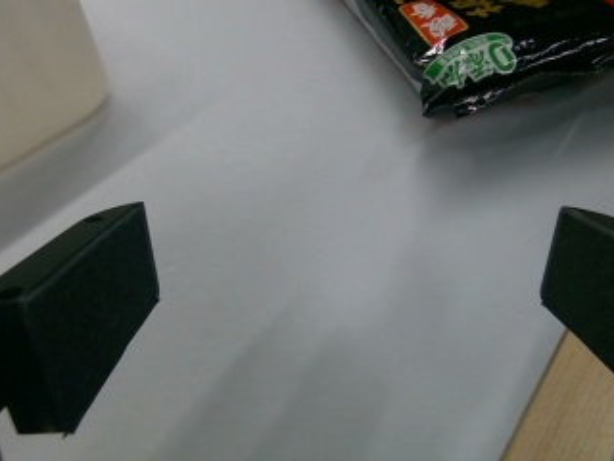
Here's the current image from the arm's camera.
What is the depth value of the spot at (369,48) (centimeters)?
23.4

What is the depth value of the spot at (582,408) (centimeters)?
12.4

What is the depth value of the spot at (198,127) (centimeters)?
19.8

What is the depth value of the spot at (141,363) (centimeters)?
13.5

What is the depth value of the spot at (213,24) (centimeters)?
24.9

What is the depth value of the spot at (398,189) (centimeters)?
17.5

